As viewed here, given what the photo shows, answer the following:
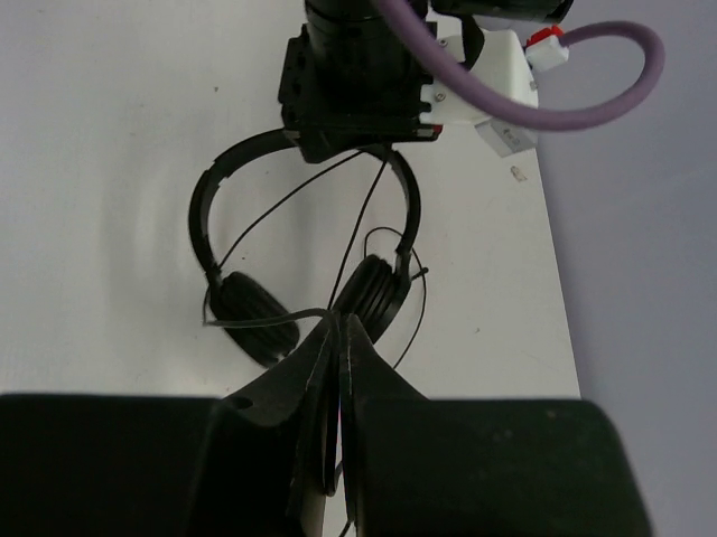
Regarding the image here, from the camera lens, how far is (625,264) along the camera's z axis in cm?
56.3

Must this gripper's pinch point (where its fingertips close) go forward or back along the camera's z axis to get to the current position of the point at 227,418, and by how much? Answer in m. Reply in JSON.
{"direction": "back", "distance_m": 0.113}

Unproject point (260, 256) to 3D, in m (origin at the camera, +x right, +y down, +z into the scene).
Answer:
(-0.099, -0.018, 0.441)

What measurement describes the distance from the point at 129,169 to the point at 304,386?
0.398m

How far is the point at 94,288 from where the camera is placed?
0.366m

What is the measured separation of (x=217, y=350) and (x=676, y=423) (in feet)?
1.666

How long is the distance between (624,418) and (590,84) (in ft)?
1.517

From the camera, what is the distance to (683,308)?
0.496 metres

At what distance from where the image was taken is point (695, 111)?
501mm

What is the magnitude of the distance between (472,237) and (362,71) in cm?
38.7

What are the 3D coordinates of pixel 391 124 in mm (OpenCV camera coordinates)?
(19, -85, 249)

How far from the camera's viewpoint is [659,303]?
0.520 m

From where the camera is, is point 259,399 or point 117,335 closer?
point 259,399

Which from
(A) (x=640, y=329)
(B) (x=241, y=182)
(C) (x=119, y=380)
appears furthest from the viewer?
(A) (x=640, y=329)

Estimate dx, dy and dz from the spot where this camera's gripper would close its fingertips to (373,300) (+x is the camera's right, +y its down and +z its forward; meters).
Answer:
(0.016, -0.001, 0.127)

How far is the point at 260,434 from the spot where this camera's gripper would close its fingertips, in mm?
106

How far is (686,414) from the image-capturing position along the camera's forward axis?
0.484m

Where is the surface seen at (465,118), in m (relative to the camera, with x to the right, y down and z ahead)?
(0.059, -0.087, 0.241)

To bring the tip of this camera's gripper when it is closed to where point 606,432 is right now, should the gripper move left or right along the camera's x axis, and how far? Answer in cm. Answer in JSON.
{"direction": "right", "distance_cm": 2.6}

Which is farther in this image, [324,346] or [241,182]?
[241,182]

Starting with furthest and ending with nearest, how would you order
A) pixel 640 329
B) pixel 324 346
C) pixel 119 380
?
pixel 640 329 > pixel 119 380 > pixel 324 346

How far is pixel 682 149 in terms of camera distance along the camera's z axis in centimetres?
50.9

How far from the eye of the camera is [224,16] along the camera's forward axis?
1.640 feet

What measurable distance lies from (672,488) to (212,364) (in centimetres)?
52.1

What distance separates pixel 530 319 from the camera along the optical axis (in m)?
0.586

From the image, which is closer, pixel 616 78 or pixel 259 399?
pixel 259 399

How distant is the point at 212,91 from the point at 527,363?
19.49 inches
